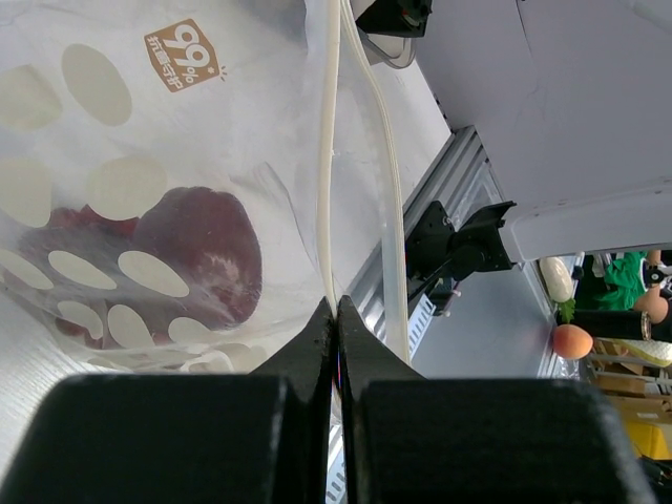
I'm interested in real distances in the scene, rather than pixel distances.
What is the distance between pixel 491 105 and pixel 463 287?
0.32 meters

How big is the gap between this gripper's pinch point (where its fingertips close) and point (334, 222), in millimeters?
350

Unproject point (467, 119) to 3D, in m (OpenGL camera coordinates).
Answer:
(0.236, 0.251, -0.753)

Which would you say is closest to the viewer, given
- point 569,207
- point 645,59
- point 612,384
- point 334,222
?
point 569,207

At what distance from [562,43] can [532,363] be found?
60.6 cm

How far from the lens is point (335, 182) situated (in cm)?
49.9

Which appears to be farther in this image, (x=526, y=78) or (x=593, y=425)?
(x=526, y=78)

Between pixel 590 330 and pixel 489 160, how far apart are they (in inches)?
18.97

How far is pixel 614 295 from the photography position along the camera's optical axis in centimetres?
130.1

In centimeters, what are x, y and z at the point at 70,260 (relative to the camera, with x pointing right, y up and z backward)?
(-18.8, -0.4, -28.4)

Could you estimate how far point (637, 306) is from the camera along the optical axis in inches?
49.12

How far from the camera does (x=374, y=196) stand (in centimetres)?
54.6

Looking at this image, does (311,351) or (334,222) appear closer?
(311,351)

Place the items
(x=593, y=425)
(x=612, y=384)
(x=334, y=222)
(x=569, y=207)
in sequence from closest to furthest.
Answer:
1. (x=593, y=425)
2. (x=569, y=207)
3. (x=334, y=222)
4. (x=612, y=384)

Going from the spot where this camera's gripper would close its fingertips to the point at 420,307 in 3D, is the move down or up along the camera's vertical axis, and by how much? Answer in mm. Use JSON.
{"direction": "down", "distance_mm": 57}

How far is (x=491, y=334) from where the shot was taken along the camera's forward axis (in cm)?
74.4

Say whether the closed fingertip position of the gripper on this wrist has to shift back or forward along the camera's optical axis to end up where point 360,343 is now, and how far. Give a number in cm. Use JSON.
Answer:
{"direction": "back", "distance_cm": 5.0}

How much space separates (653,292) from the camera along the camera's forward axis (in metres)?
1.24

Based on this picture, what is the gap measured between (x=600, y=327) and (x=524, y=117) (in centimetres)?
53.3

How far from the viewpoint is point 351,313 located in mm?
127

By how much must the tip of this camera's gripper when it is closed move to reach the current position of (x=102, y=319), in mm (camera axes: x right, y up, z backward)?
(-172, -29, -149)

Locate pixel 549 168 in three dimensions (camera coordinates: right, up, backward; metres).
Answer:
(0.384, 0.159, -0.745)

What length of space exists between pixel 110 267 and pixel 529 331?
819mm

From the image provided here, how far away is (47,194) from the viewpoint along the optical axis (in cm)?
28.4

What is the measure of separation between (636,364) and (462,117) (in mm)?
4110

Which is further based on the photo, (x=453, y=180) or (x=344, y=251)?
(x=453, y=180)

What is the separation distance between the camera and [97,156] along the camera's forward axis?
0.31 m
